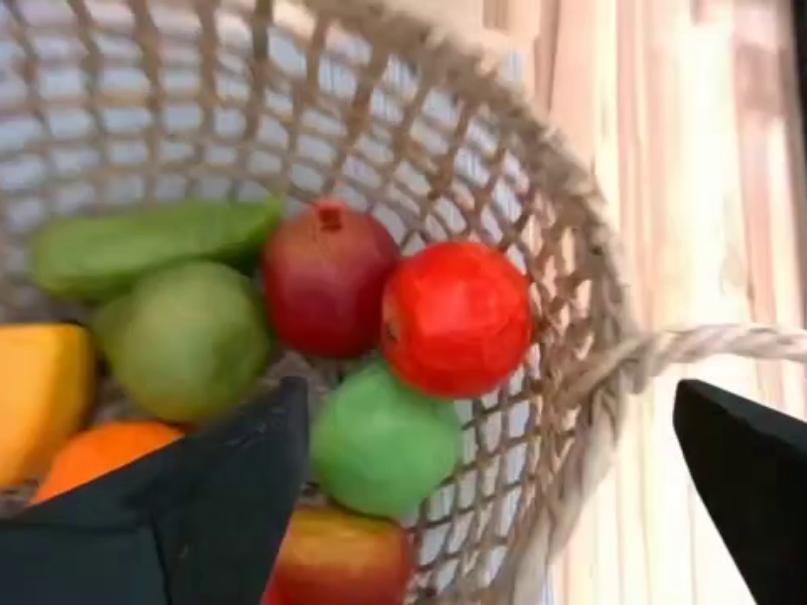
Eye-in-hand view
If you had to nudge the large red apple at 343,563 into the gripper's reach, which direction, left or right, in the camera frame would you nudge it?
right

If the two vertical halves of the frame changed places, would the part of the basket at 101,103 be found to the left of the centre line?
no

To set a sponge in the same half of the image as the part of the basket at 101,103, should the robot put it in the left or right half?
left

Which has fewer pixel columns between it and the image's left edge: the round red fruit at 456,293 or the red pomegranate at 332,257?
the red pomegranate

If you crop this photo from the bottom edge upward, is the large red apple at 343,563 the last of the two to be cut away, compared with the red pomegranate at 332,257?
no

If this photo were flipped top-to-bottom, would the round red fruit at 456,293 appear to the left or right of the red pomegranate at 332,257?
right

